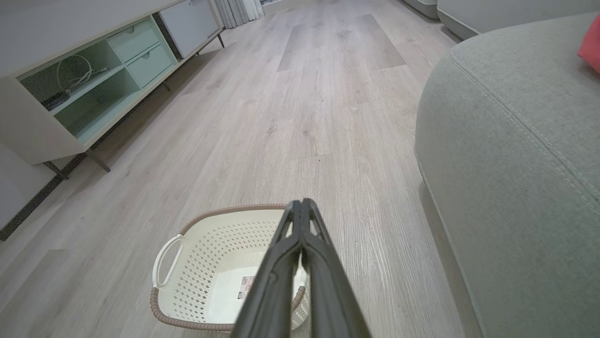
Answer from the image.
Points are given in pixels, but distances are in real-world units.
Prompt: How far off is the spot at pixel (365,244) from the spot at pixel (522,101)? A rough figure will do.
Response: 16 in

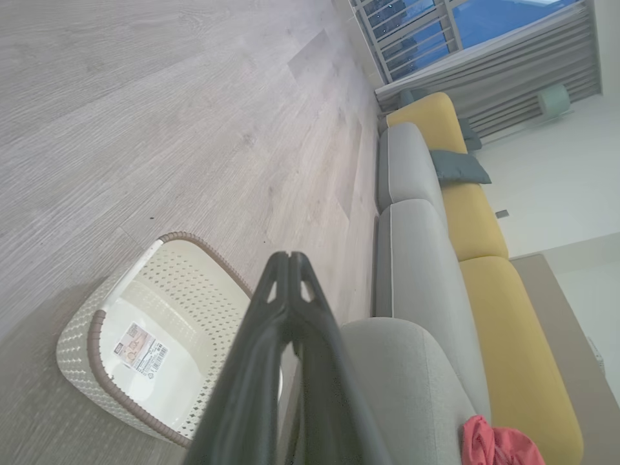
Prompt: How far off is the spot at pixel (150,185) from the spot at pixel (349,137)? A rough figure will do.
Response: 68 in

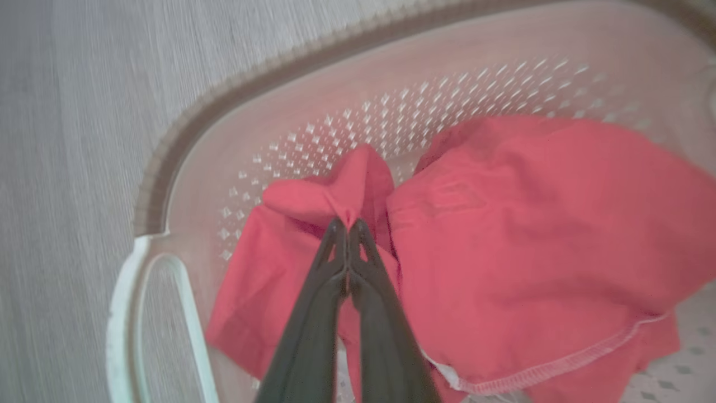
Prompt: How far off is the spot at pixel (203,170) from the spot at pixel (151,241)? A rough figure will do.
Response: 2 in

